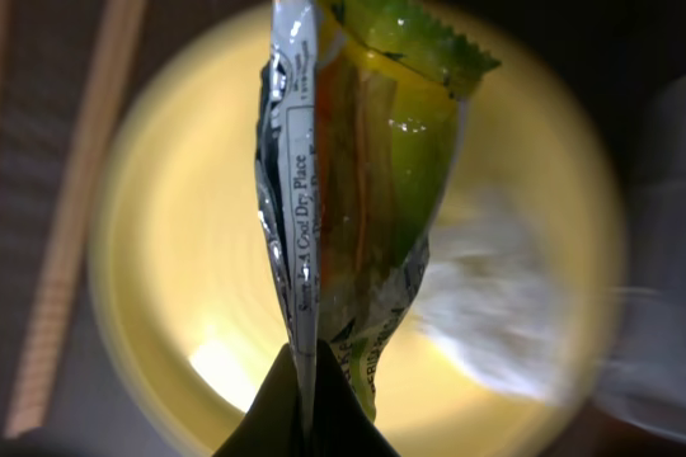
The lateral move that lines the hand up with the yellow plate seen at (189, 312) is 2 inches to the left.
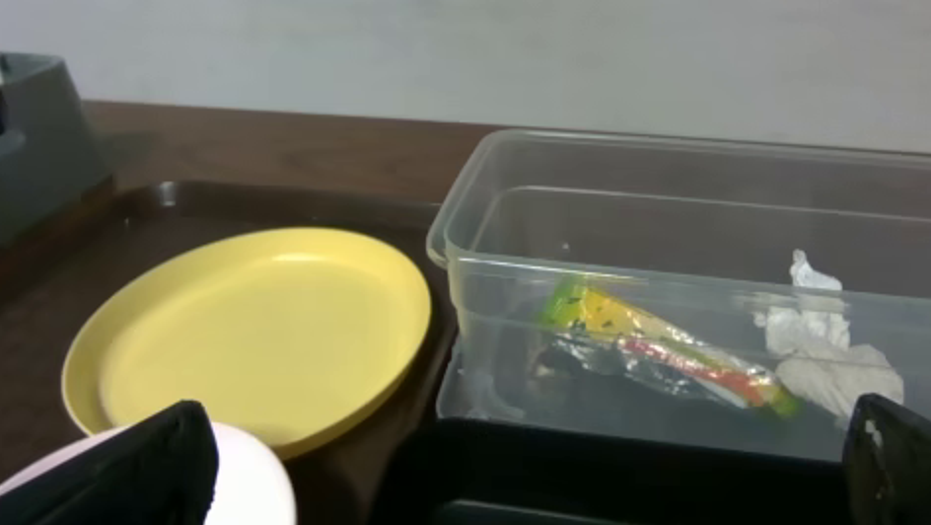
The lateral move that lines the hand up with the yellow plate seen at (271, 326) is 6 inches to the left.
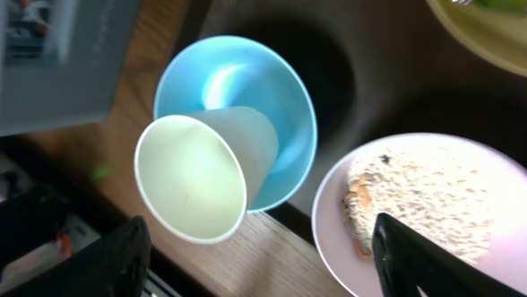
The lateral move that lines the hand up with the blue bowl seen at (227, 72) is 1 inch to the left.
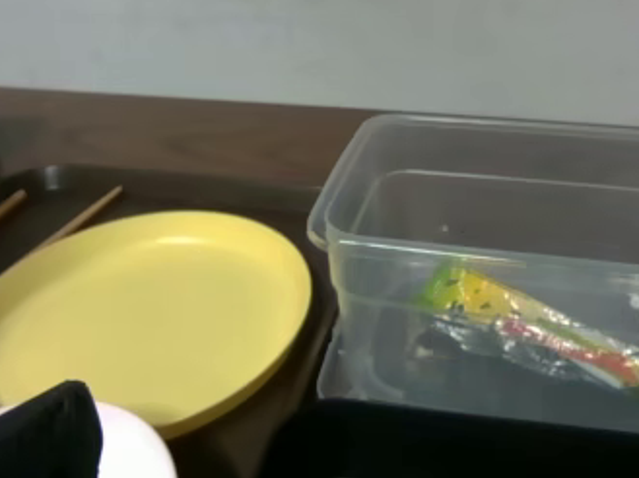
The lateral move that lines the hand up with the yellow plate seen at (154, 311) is 6 inches to the left.
